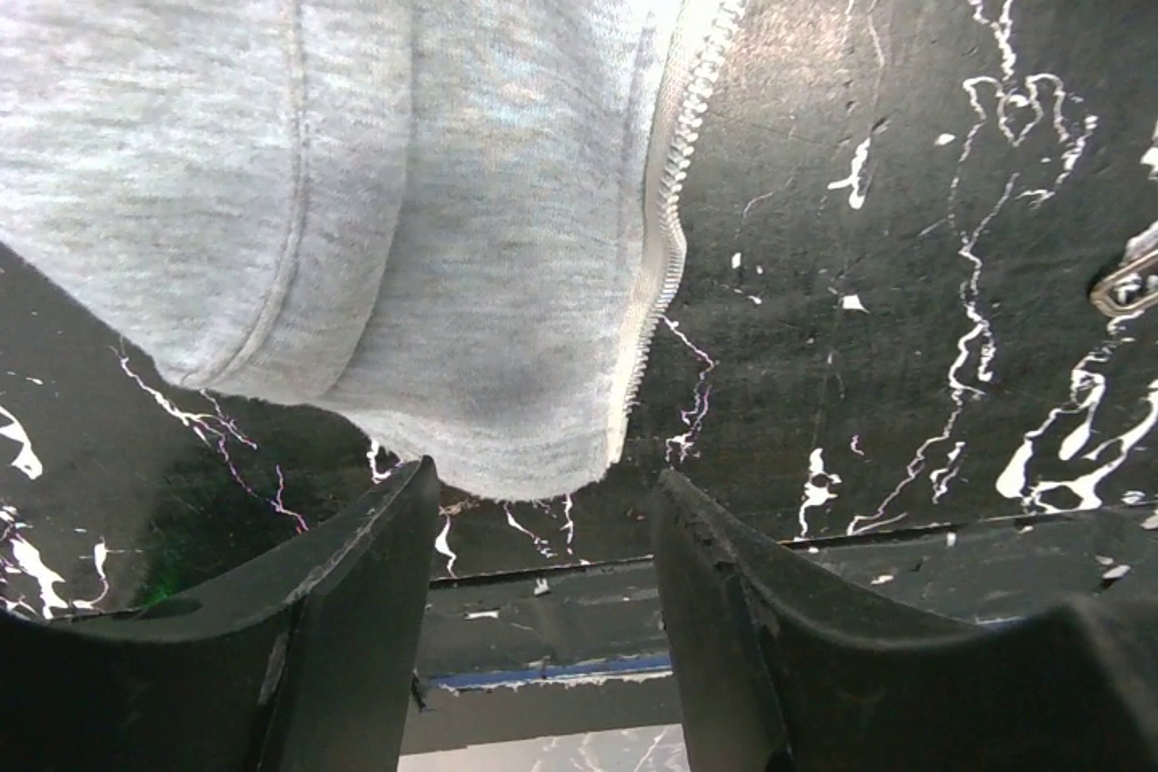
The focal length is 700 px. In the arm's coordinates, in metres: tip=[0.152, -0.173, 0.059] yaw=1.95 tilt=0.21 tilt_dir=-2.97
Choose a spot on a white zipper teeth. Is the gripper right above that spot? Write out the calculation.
White zipper teeth: pixel (669, 211)
Where the gripper would land: (536, 415)
Gap right in the image ~ 0.027 m
Gap up in the image ~ 0.049 m
Image right, in the arm's axes = (cos(yaw), sin(yaw)) = (cos(1.95), sin(1.95)) = (-0.370, 0.929)
Image up, in the arm's axes = (-sin(yaw), cos(yaw)) = (-0.929, -0.370)
Move = gap right * image right + gap up * image up = 0.027 * (-0.370, 0.929) + 0.049 * (-0.929, -0.370) = (-0.056, 0.007) m
New position = tip + move = (0.152, -0.173) + (-0.056, 0.007) = (0.096, -0.166) m
Length of the move = sqrt((-0.056)**2 + 0.007**2) = 0.056 m
Lined up (within 0.02 m)? 0.056 >= 0.02, so no
